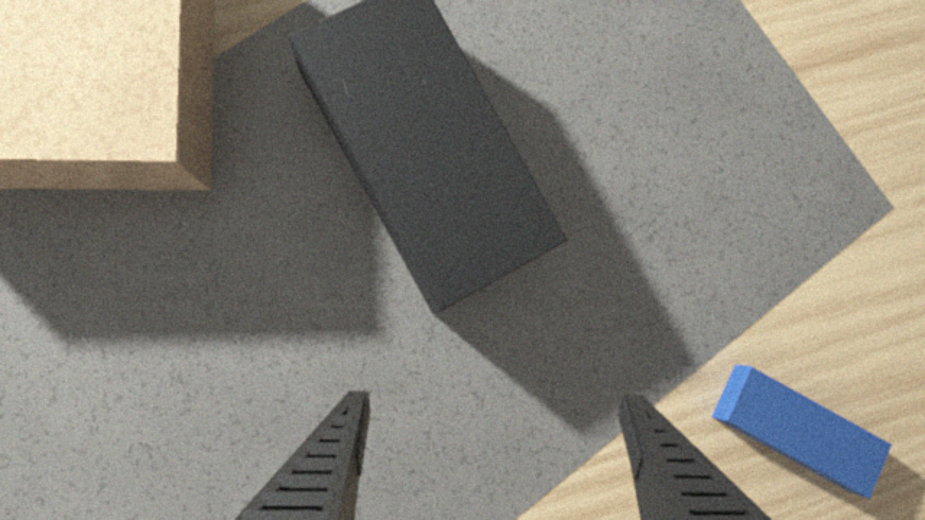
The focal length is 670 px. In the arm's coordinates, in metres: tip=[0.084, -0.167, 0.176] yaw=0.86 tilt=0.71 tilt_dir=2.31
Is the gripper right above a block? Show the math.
Block: pixel (425, 146)
Spot straight below the gripper: (442, 369)
Gap right in the image ~ -0.011 m
Gap up in the image ~ 0.084 m
Image right, in the arm's axes = (cos(yaw), sin(yaw)) = (cos(0.86), sin(0.86)) = (0.652, 0.758)
Image up, in the arm's axes = (-sin(yaw), cos(yaw)) = (-0.758, 0.652)
Move = gap right * image right + gap up * image up = -0.011 * (0.652, 0.758) + 0.084 * (-0.758, 0.652) = (-0.071, 0.046) m
New position = tip + move = (0.084, -0.167) + (-0.071, 0.046) = (0.013, -0.121) m
Distance to move = sqrt((-0.071)**2 + 0.046**2) = 0.085 m
Lined up (within 0.02 m)? 0.085 >= 0.02, so no
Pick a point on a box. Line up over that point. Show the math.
Box: pixel (106, 94)
Spot straight below the gripper: (442, 369)
Gap right in the image ~ -0.120 m
Gap up in the image ~ 0.093 m
Image right, in the arm's axes = (cos(yaw), sin(yaw)) = (cos(0.86), sin(0.86)) = (0.652, 0.758)
Image up, in the arm's axes = (-sin(yaw), cos(yaw)) = (-0.758, 0.652)
Move = gap right * image right + gap up * image up = -0.120 * (0.652, 0.758) + 0.093 * (-0.758, 0.652) = (-0.149, -0.030) m
New position = tip + move = (0.084, -0.167) + (-0.149, -0.030) = (-0.065, -0.197) m
Distance to move = sqrt((-0.149)**2 + (-0.030)**2) = 0.152 m
Already lined up (within 0.02 m)? 0.152 >= 0.02, so no
